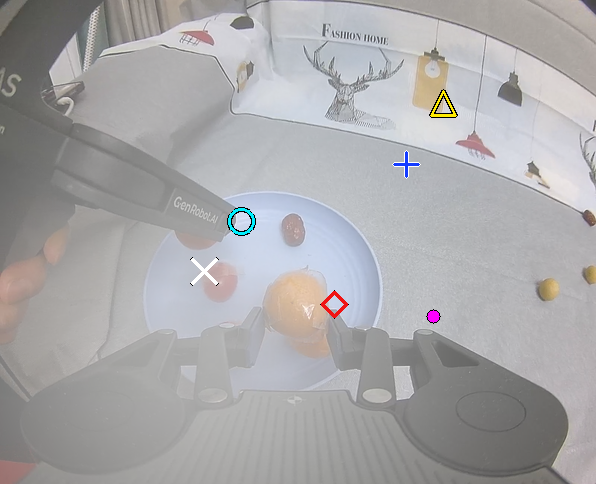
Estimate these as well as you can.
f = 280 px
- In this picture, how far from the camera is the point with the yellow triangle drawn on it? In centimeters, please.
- 41.1 cm
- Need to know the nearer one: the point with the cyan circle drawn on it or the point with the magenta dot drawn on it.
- the point with the magenta dot drawn on it
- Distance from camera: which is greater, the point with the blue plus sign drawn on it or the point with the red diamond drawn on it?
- the point with the blue plus sign drawn on it
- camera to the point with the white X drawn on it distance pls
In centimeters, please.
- 22.1 cm
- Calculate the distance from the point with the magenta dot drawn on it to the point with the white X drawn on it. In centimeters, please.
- 20.1 cm
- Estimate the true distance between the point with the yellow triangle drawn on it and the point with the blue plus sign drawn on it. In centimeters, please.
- 20.0 cm
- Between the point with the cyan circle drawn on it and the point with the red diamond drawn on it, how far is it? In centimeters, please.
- 12.7 cm
